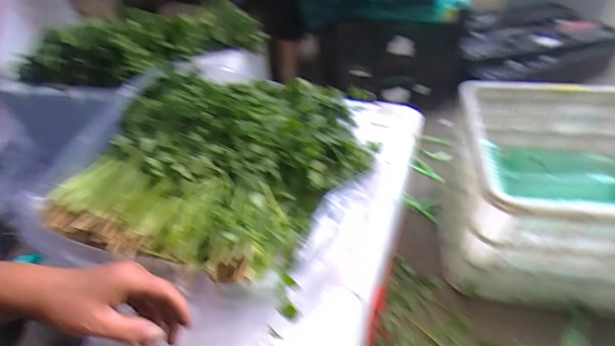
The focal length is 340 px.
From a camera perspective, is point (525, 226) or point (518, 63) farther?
point (518, 63)

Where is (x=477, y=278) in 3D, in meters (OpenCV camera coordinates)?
(0.323, 0.201, 0.640)

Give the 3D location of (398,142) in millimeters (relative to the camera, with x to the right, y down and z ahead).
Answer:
(162, -55, 600)

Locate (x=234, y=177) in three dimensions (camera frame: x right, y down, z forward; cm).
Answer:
(-9.9, 0.7, 45.7)

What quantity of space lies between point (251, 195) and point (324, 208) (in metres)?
0.101

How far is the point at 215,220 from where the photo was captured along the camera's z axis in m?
0.403

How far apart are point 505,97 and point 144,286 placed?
2.286ft

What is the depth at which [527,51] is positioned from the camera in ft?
3.373

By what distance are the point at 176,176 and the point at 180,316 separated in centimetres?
18.4

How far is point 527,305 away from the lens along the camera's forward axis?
63.4cm

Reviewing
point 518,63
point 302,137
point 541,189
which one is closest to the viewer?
point 302,137

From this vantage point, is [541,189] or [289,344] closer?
[289,344]

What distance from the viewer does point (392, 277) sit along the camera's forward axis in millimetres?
711

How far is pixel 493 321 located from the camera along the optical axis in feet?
2.068

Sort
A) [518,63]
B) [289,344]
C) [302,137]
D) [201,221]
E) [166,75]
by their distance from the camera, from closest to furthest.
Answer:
1. [289,344]
2. [201,221]
3. [302,137]
4. [166,75]
5. [518,63]

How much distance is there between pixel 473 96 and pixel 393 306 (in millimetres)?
444

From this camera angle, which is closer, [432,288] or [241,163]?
[241,163]

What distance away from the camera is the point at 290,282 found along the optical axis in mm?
310

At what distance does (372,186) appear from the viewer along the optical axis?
1.428ft

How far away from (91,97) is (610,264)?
3.371ft

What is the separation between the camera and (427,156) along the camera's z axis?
3.326 ft

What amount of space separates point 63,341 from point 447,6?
1115 millimetres

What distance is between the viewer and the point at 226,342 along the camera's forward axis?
1.200 ft
